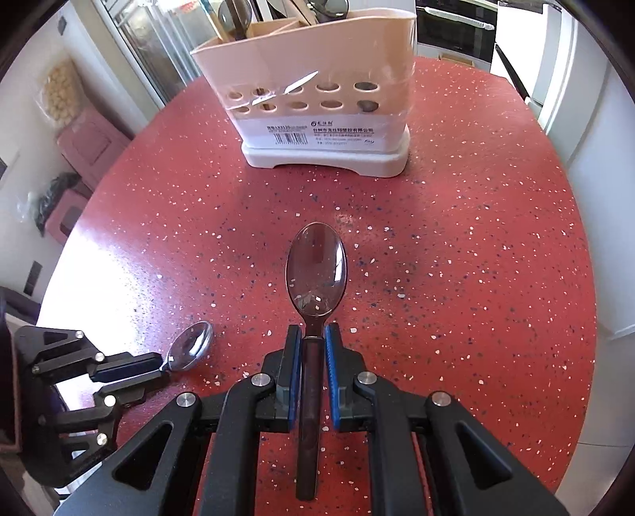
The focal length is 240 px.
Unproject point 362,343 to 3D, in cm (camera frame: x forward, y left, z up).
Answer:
(14.4, -3.2, -4.4)

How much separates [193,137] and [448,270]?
1.161ft

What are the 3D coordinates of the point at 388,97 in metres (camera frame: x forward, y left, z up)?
(0.121, -0.050, 0.111)

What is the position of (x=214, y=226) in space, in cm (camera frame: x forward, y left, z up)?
(20.2, 8.5, 3.9)

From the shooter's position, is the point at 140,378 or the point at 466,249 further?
the point at 466,249

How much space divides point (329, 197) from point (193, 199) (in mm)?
142

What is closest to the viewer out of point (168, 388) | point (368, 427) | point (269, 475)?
point (368, 427)

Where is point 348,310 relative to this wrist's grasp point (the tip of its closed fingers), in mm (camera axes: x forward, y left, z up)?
(24, -23, 11)

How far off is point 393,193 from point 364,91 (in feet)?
0.28

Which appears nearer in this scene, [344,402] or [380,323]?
[344,402]

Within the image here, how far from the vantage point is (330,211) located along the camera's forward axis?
18.6 cm

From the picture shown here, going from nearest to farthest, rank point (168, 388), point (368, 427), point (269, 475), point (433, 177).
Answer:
point (368, 427) < point (269, 475) < point (168, 388) < point (433, 177)

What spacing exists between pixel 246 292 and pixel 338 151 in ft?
0.43

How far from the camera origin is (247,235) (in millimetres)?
191

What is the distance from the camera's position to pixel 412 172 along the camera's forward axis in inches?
7.41

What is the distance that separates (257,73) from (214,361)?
0.659 ft

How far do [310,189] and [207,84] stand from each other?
1.575 ft

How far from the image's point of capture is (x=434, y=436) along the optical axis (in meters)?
0.05

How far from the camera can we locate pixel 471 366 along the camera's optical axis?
12.2 centimetres

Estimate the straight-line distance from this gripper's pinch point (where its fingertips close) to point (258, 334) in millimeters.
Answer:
46

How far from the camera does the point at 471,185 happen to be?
17.2cm

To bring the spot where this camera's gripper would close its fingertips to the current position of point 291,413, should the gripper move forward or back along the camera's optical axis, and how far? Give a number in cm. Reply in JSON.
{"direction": "back", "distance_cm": 6.4}

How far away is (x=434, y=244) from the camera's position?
0.16 meters

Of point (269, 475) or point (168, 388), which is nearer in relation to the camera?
point (269, 475)

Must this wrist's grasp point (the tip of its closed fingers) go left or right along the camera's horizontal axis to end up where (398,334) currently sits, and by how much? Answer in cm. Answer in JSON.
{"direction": "right", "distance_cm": 5.4}

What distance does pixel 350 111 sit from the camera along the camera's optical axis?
0.14m

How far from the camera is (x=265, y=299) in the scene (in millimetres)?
166
